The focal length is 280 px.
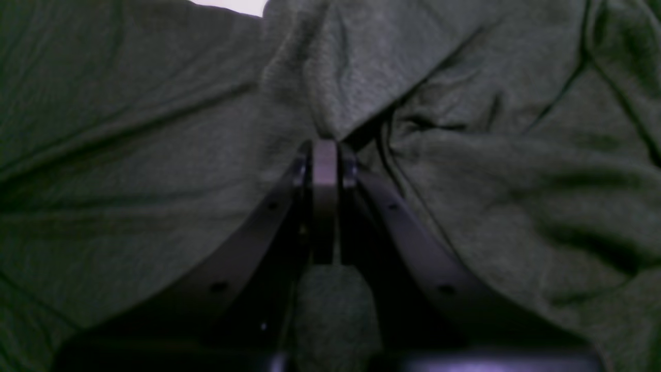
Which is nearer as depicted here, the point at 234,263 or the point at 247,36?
the point at 234,263

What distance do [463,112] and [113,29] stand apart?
0.21m

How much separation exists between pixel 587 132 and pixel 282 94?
155 millimetres

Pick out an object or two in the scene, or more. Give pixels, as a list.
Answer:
- t-shirt (465, 155)

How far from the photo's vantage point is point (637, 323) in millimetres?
138

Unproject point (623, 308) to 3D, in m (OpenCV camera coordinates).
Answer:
(0.146, 0.061, 0.139)

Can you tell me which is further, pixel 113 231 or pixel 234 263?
pixel 113 231

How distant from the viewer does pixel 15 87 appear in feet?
0.61

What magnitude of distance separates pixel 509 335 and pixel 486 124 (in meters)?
0.12

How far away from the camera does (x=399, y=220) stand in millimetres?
76

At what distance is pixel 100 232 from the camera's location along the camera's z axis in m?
0.18

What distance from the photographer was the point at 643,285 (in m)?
0.14

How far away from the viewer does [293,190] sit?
0.09 metres

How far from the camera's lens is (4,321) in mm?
190

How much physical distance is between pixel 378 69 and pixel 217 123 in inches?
3.80

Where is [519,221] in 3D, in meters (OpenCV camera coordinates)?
(0.098, 0.018, 0.146)

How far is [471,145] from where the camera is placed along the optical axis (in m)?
0.13
